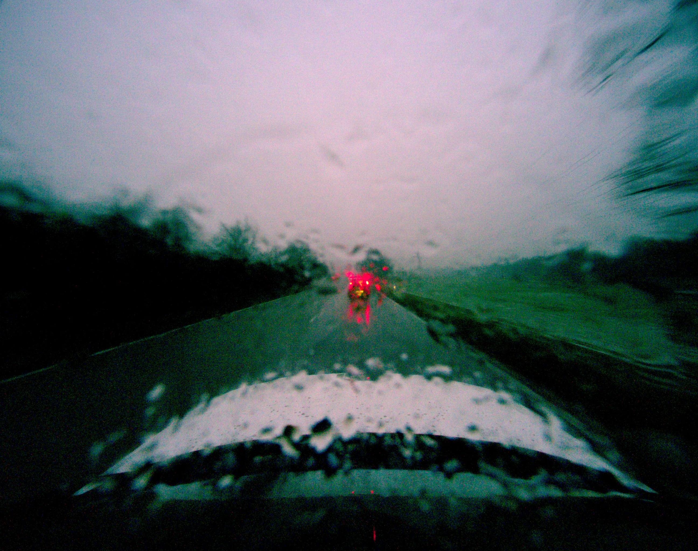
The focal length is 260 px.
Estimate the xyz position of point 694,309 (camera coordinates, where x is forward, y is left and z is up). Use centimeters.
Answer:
(479, -624, -64)

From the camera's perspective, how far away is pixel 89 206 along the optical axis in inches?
475

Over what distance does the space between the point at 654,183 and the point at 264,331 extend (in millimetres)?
9936

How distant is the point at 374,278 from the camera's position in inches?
693

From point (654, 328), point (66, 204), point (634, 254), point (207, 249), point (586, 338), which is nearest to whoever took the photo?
point (654, 328)

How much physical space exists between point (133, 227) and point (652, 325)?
18.9m

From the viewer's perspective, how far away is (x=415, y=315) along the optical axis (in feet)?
33.1

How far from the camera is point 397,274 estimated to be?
20847 mm

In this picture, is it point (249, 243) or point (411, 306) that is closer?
point (411, 306)

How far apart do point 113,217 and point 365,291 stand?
14.1 metres

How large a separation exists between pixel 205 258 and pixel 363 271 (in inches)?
479

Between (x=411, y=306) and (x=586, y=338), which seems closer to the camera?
(x=411, y=306)

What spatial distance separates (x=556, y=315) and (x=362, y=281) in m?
21.0

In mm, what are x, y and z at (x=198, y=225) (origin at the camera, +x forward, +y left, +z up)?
(17853, 10599, 3245)

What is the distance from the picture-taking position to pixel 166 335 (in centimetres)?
729

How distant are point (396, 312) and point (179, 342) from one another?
16.4 m

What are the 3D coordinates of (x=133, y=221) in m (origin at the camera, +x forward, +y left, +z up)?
(12.97, 10.92, 2.59)

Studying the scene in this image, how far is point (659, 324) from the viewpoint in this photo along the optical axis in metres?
5.08

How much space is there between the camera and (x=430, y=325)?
808 centimetres

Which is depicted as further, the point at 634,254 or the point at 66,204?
the point at 66,204

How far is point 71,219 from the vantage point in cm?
1019

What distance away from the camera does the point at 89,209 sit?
1215cm

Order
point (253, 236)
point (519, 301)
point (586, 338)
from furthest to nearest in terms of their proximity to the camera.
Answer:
1. point (519, 301)
2. point (253, 236)
3. point (586, 338)
